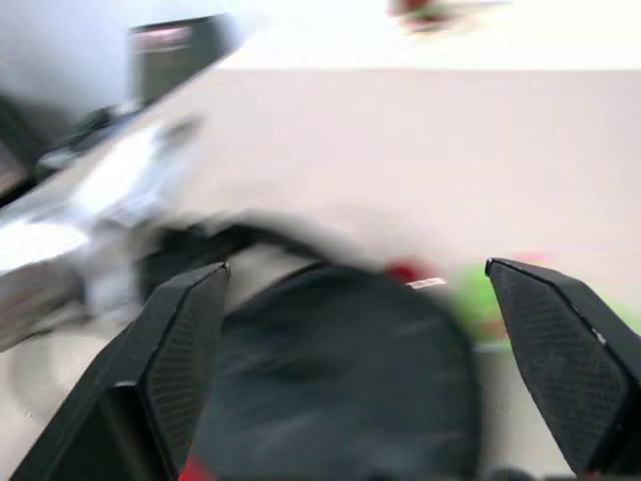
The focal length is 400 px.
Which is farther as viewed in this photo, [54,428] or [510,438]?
[510,438]

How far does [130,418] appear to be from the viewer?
6.0cm

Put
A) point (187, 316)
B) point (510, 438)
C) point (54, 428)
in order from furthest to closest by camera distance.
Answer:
point (510, 438) → point (187, 316) → point (54, 428)

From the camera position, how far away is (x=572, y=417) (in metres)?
0.071

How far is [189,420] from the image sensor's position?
74 millimetres

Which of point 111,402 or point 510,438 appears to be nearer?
point 111,402

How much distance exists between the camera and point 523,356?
0.088 metres

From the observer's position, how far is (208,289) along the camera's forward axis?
88 millimetres

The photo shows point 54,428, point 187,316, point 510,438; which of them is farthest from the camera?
point 510,438

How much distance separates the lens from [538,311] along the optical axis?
0.082m

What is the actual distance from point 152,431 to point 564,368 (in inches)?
2.91

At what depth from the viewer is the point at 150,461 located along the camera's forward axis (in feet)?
0.213

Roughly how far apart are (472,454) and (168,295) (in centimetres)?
17.2

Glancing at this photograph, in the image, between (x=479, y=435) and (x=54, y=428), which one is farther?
(x=479, y=435)

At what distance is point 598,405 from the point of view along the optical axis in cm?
6.4

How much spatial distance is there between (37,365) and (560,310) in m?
0.366

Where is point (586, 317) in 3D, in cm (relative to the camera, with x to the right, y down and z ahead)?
(4.8, 1.4, 6.9)

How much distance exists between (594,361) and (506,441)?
5.88 inches

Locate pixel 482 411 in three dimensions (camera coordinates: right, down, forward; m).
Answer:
(0.082, 0.085, 0.193)

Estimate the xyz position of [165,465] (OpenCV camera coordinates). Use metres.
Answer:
(-0.026, 0.038, 0.066)

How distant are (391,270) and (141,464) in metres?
0.219

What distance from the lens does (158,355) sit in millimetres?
64

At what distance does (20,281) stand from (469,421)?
0.243 metres
